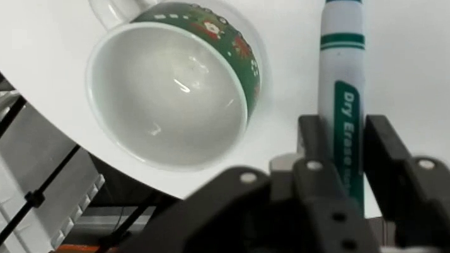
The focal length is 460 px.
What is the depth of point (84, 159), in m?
1.52
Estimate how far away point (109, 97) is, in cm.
35.4
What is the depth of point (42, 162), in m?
1.36
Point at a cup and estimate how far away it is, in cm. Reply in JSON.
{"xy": [174, 71], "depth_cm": 40.8}
